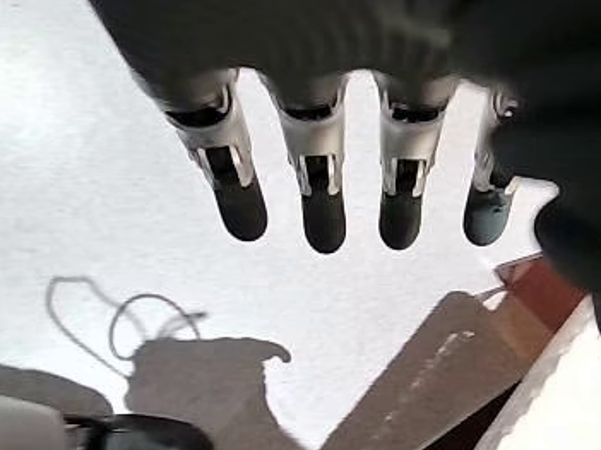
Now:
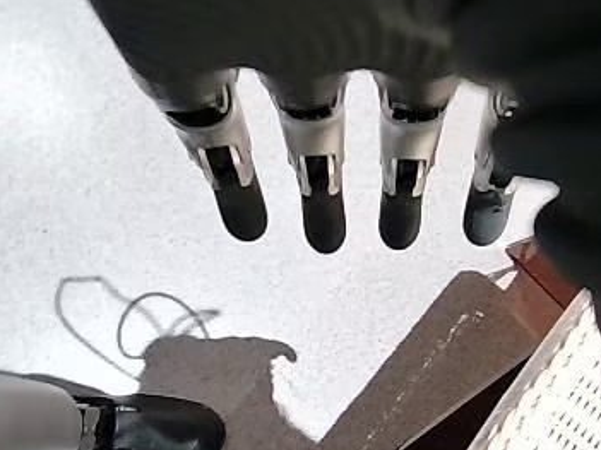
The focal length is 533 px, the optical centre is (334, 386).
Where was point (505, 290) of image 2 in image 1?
[494, 310]
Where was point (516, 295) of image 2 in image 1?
[504, 316]
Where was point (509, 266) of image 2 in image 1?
[497, 286]
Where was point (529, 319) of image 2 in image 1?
[518, 340]
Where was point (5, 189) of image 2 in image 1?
out of view
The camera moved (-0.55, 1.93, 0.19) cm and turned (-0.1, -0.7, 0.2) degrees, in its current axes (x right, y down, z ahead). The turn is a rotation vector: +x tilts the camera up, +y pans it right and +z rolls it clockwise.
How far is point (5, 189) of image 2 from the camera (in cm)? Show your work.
In image 1: out of view, so can't triangulate
Depth by eye ≈ 51.2 cm
